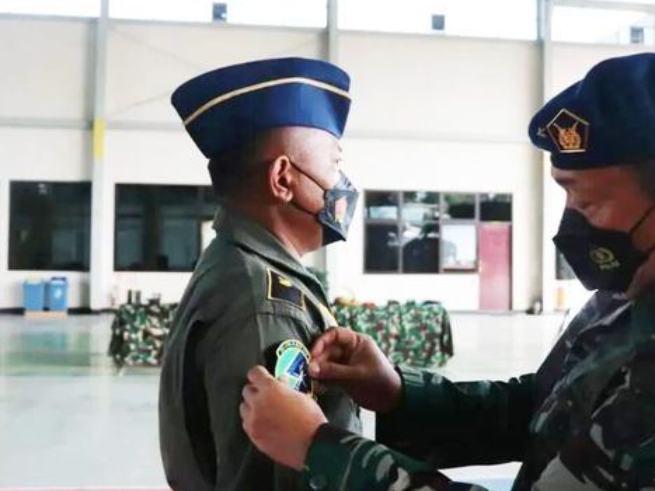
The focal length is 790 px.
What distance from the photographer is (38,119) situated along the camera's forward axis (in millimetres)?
14700

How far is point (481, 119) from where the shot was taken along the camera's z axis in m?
15.7

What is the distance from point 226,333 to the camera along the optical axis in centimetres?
112

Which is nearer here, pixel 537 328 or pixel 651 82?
pixel 651 82

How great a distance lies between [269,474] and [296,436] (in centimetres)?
11

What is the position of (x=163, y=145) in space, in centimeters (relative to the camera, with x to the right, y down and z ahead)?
(-309, -190, 1497)

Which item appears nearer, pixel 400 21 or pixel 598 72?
pixel 598 72

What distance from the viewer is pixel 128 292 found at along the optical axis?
1449cm

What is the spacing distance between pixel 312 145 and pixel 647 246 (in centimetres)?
55

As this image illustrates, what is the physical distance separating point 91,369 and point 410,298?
7810 mm

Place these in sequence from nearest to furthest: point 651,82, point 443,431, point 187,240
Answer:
point 651,82 → point 443,431 → point 187,240

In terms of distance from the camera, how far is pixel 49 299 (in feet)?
47.3

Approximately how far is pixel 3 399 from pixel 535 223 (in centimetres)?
1128

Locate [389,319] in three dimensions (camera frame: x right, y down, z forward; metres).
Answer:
(0.71, 0.84, 9.00)

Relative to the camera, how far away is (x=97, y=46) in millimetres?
14703

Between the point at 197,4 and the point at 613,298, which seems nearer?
the point at 613,298

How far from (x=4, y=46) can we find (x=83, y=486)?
1208cm

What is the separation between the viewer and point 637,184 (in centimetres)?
109

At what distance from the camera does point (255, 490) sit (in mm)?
1100

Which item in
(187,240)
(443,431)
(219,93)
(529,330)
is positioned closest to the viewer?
(219,93)

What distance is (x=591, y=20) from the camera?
1613 cm

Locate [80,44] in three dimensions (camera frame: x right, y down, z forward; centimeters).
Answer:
(-461, -377, 1484)

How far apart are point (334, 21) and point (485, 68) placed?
3.20 meters
